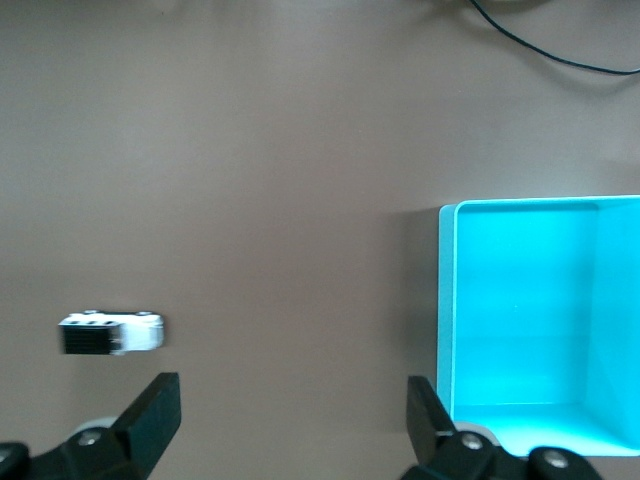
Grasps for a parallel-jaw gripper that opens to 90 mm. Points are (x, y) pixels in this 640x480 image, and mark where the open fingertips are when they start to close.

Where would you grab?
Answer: [[111, 360], [112, 302]]

